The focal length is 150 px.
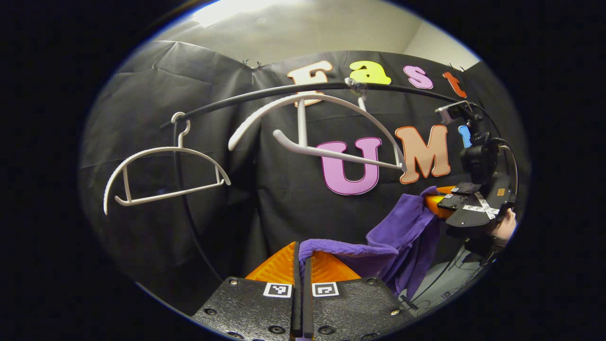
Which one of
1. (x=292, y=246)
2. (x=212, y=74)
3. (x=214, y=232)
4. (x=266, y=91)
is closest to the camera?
(x=292, y=246)

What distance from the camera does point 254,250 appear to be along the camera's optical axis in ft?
1.923

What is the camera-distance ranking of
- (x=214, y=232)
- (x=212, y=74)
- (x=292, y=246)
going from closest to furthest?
(x=292, y=246)
(x=214, y=232)
(x=212, y=74)

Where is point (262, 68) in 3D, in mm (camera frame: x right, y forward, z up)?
(-290, 816, 841)

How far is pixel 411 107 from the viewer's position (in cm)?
53.4

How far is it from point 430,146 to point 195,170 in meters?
0.953

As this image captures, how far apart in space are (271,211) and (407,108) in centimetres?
89.2

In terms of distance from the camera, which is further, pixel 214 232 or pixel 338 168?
pixel 338 168

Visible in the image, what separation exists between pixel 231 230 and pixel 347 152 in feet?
2.063

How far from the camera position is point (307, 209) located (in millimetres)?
658

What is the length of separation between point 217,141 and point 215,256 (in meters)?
0.500

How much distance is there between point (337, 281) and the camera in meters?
0.072

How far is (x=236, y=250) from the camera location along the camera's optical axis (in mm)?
503

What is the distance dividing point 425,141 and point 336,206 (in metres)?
0.550

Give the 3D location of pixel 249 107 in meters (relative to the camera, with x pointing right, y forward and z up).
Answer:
(-0.304, 0.754, 0.421)

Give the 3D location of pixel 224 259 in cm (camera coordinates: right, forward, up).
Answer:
(-29.9, 43.1, -38.2)

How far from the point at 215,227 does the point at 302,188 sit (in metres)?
0.415

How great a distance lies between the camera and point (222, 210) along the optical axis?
492 mm

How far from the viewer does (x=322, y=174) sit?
659mm

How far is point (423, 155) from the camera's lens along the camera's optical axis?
511mm

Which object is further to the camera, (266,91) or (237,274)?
(237,274)

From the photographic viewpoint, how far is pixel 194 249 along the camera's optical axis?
327 millimetres
